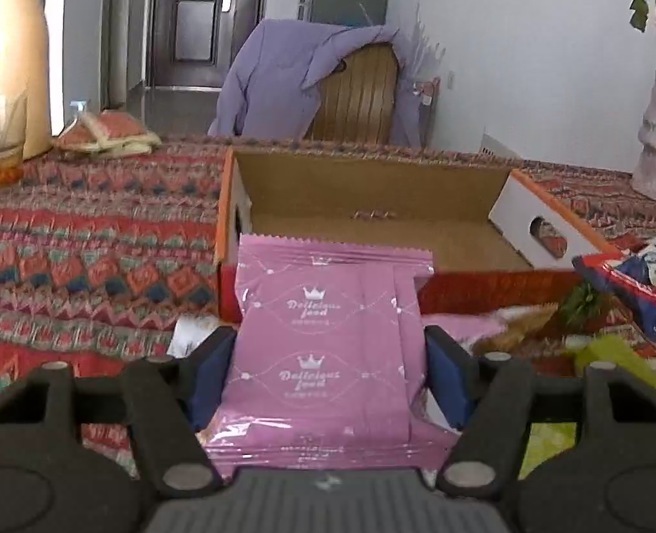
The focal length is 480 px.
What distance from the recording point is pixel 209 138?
72.9cm

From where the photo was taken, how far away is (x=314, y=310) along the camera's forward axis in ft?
0.485

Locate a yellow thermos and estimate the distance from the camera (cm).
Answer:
(10, 46), 49.8 cm

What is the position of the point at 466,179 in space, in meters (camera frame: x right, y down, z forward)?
(0.160, -0.099, 0.535)

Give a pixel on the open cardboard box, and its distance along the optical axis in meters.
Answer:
(381,214), 0.541 meters

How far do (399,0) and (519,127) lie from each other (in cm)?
163.4

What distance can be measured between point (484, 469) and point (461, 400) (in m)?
0.044

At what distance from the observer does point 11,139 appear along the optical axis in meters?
0.475

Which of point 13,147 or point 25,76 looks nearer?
point 13,147

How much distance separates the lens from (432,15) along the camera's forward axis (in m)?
2.158

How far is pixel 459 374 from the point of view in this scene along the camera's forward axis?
0.110 m

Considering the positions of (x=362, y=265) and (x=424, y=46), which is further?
(x=424, y=46)

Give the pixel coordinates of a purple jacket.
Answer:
(310,72)

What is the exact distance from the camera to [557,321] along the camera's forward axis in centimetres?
36.3

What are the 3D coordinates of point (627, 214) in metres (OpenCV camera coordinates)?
(0.482, -0.073, 0.665)

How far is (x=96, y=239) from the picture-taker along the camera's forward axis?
0.424 meters

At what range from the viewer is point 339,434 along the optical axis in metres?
0.119

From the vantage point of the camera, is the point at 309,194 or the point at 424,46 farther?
the point at 424,46

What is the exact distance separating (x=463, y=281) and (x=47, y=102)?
2.046 ft

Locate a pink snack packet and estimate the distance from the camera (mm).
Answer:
(329, 336), 141 mm

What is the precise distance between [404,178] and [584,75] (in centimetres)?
97.6
